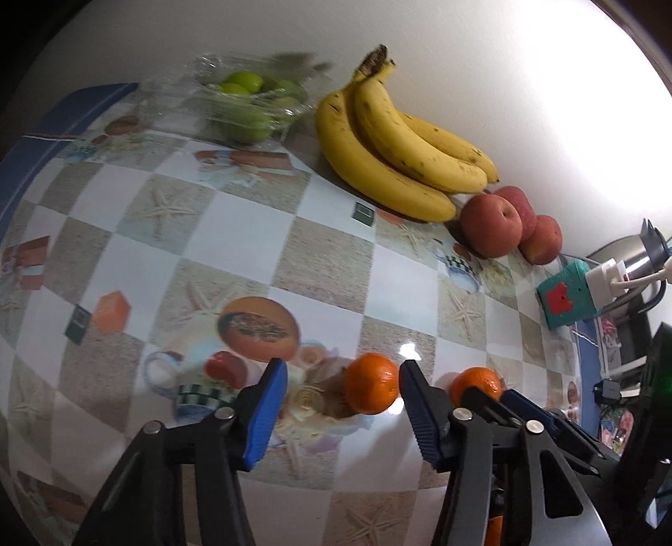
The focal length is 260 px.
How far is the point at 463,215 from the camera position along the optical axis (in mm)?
252

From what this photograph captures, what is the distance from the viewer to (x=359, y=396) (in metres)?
0.14

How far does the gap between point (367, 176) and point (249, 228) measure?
11.1 cm

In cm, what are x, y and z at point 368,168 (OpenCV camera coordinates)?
(2.5, -11.1, 20.6)

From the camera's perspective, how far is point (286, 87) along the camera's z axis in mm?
208

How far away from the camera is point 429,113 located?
257 millimetres

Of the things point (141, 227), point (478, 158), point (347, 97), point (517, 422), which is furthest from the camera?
point (478, 158)

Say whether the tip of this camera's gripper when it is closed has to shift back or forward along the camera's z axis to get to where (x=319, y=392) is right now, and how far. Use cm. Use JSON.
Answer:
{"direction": "forward", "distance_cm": 2.3}

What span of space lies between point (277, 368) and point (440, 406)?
0.228 ft

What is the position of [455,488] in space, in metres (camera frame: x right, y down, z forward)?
(0.028, 0.047, 0.046)

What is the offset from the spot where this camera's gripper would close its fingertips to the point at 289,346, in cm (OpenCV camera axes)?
(-3.2, -0.3, 2.7)

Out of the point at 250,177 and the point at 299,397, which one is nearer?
the point at 299,397

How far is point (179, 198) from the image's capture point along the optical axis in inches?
6.38

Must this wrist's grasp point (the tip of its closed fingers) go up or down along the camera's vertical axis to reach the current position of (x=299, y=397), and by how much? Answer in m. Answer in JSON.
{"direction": "down", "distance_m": 0.027}

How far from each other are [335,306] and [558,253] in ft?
1.19

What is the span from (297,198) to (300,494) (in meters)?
0.22

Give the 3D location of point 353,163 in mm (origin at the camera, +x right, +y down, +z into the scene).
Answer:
(11, -115, 204)

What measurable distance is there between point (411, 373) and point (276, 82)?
0.31m

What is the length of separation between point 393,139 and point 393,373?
18.5 cm

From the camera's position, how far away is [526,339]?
0.25 m

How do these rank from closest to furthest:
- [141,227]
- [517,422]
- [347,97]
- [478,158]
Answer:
[517,422]
[141,227]
[347,97]
[478,158]

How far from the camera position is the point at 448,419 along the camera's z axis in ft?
0.24

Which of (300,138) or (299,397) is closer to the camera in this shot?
(299,397)

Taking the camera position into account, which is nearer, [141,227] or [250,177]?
[141,227]

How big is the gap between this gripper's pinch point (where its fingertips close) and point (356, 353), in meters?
0.04

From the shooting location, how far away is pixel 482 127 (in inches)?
9.98

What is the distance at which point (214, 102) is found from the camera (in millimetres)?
164
